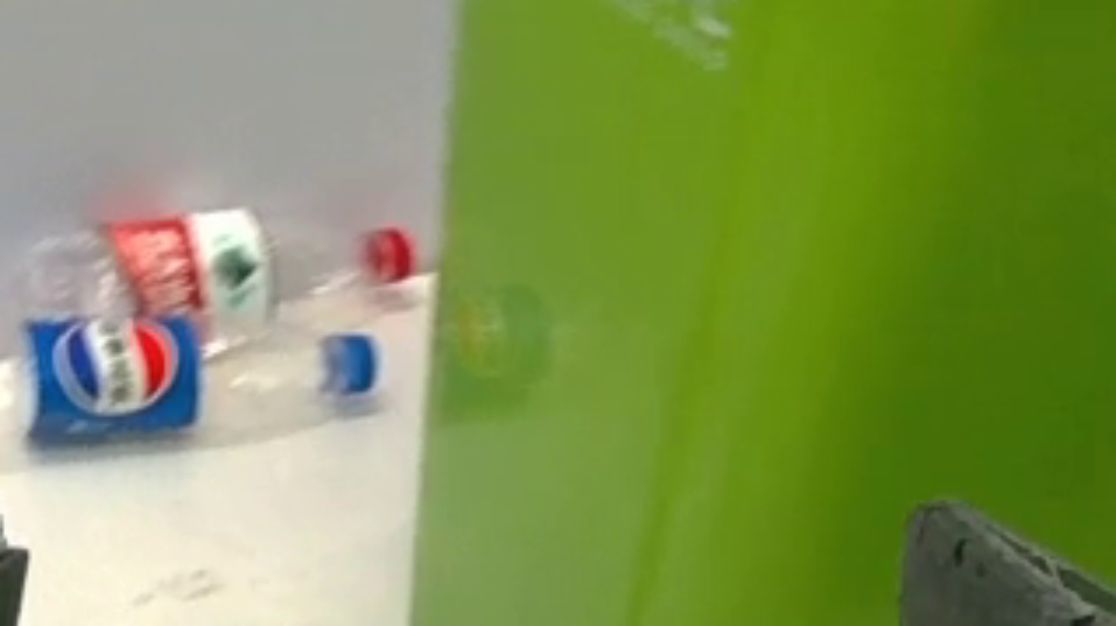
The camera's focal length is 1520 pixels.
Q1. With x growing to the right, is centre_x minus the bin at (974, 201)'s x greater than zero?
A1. No.

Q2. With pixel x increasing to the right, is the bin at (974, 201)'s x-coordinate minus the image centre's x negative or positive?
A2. Positive.

